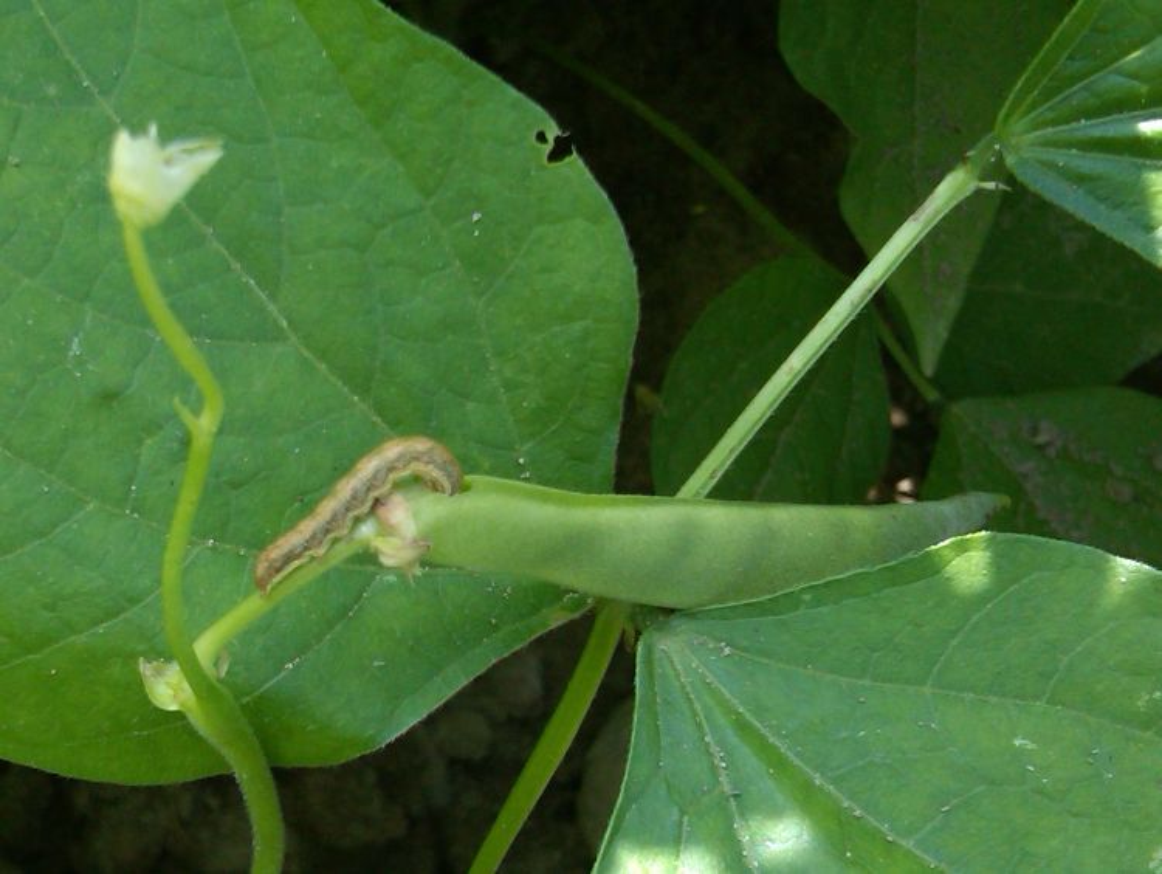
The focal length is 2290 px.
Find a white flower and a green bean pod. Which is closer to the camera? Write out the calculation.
White flower: at (155, 174), depth: about 25.7 cm
Green bean pod: at (671, 541), depth: about 32.4 cm
Comparison: 25.7 < 32.4
Closer to the camera: white flower
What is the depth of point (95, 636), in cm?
33.2
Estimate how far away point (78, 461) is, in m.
0.33
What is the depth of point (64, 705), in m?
0.33
